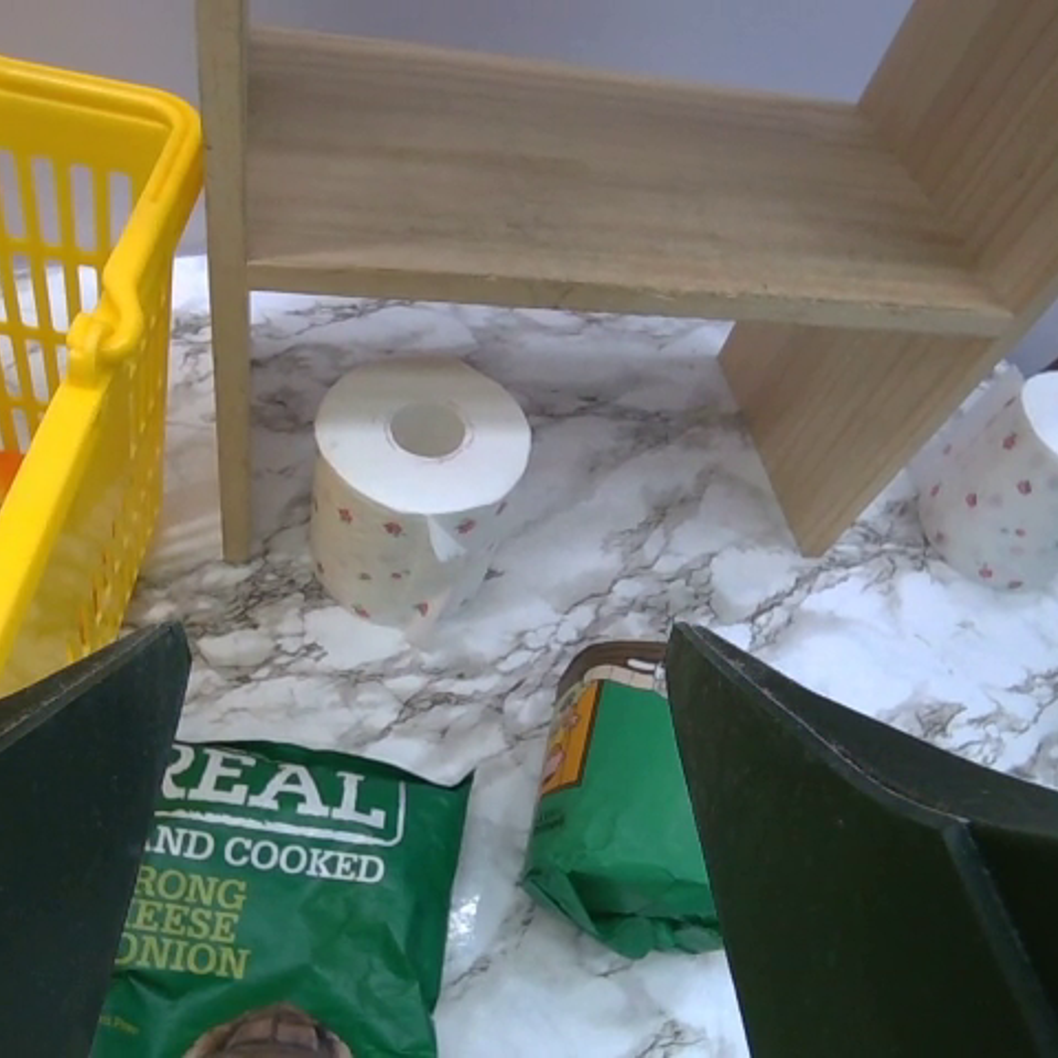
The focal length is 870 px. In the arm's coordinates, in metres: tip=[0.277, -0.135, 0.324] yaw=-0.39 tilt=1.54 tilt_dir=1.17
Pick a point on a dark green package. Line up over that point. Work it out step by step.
Dark green package: at (613, 849)
Going straight down, the gripper lands at: (329, 977)
Error right in the picture ≈ 0.108 m
Error up in the picture ≈ 0.040 m
Picture right, in the arm's axes = (cos(yaw), sin(yaw)) = (cos(-0.39), sin(-0.39)) = (0.925, -0.380)
Picture up, in the arm's axes = (-sin(yaw), cos(yaw)) = (0.380, 0.925)
Move = error right × picture right + error up × picture up = 0.108 × (0.925, -0.380) + 0.040 × (0.380, 0.925) = (0.115, -0.004) m
Target = tip + move = (0.277, -0.135) + (0.115, -0.004) = (0.392, -0.139) m
Length of the move = √(0.115² + (-0.004)²) = 0.115 m
Already lined up (within 0.02 m)? 0.115 ≥ 0.02, so no
